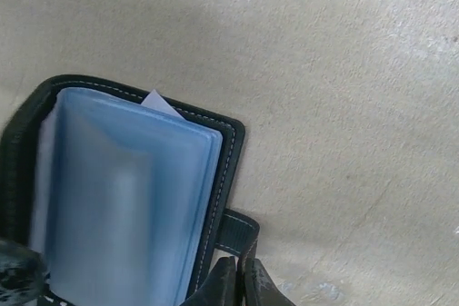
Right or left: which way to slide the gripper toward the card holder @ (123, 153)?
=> Left
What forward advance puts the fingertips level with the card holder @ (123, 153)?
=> 4.9 centimetres
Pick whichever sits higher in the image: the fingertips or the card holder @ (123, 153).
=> The card holder @ (123, 153)
